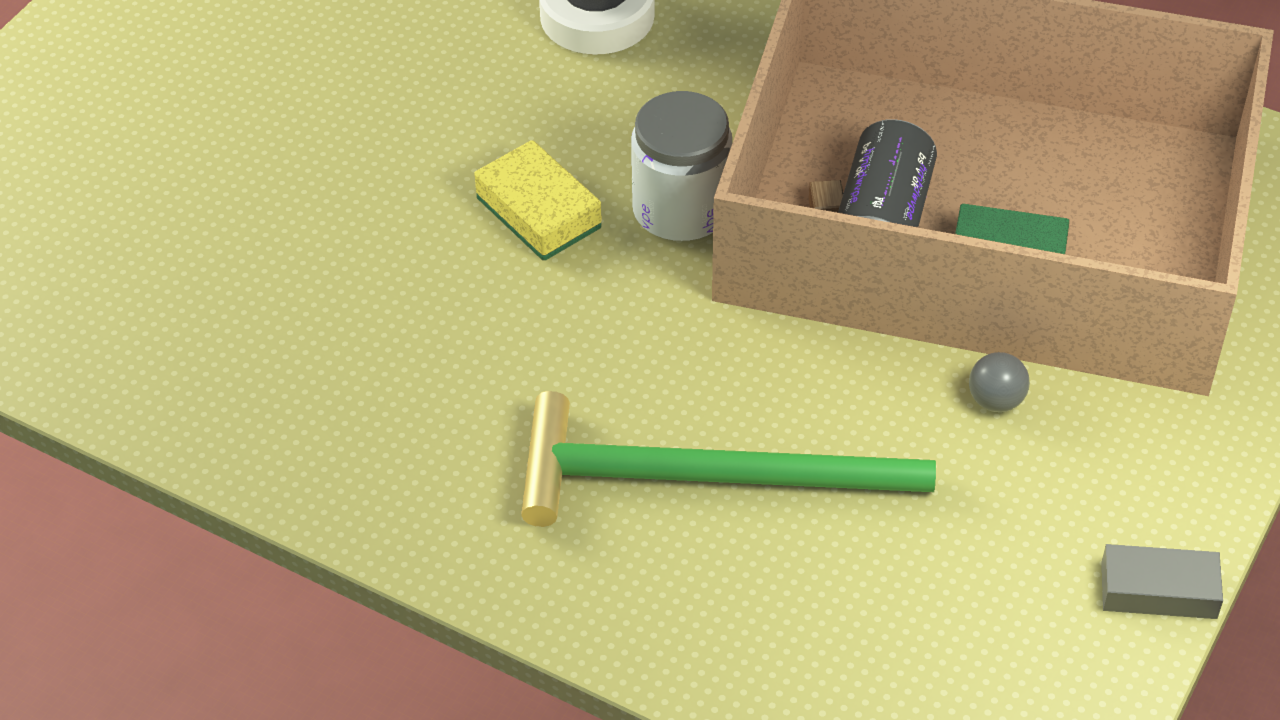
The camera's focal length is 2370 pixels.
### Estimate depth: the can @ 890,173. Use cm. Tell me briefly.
191 cm, roughly.

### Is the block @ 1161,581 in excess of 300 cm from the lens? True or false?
False

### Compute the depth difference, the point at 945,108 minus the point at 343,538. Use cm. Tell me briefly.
The point at 945,108 is 29 cm farther back.

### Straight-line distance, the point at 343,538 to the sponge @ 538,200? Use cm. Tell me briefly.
~35 cm

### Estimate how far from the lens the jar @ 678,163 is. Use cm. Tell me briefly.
I'd say 189 cm.

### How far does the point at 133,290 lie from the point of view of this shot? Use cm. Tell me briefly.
Approximately 193 cm.

